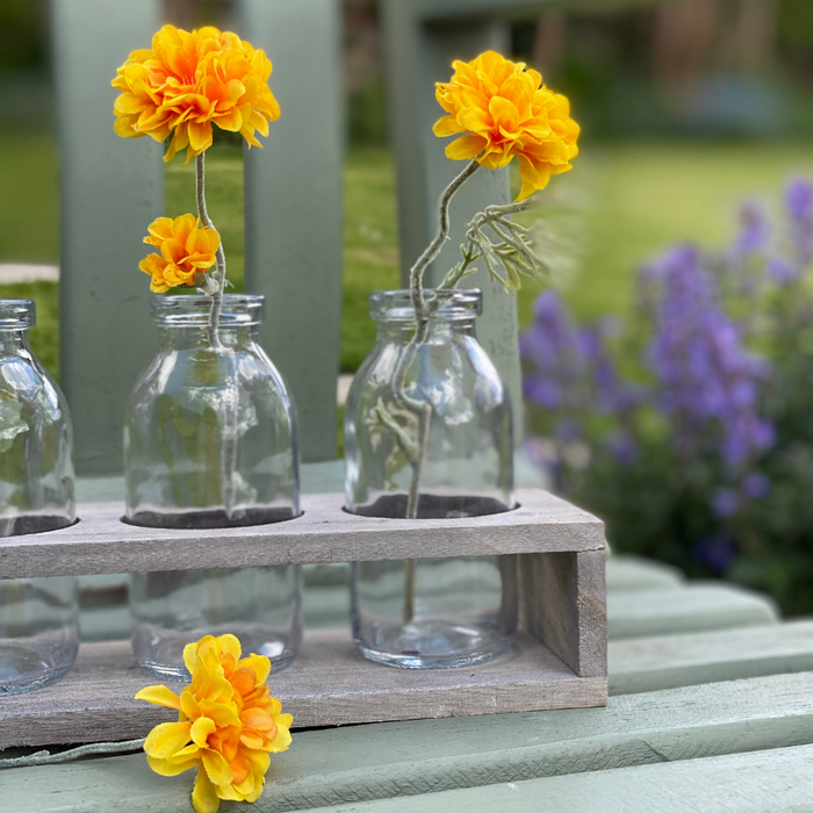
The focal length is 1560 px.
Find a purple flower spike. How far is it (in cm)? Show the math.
Pixel: (704, 364)
Edges: (669, 252), (736, 466)
Apparent span = √((736 - 669)² + (466 - 252)²) = 224 px
Real span ≈ 14.6 cm
Distance from the camera = focal length × real span / apparent span = 1560 × 14.6 / 224 = 101.7 cm
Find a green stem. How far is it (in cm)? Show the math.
Pixel: (218, 254)
Edges: (200, 155), (221, 347)
Apparent span = √((221 - 200)² + (347 - 155)²) = 193 px
Real span ≈ 5.8 cm
Distance from the camera = focal length × real span / apparent span = 1560 × 5.8 / 193 = 46.9 cm
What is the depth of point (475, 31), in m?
0.602
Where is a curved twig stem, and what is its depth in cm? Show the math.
Pixel: (407, 361)
Edges: (407, 619), (473, 159)
Apparent span = √((473 - 407)² + (619 - 159)²) = 465 px
Real span ≈ 14.5 cm
Distance from the camera = focal length × real span / apparent span = 1560 × 14.5 / 465 = 48.6 cm
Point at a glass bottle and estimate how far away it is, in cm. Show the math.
Pixel: (211, 480)
Edges: (184, 675), (208, 299)
Apparent span = √((208 - 184)² + (675 - 299)²) = 377 px
Real span ≈ 11.8 cm
Distance from the camera = focal length × real span / apparent span = 1560 × 11.8 / 377 = 48.8 cm
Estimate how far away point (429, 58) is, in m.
0.596
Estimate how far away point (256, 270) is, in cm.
55.9
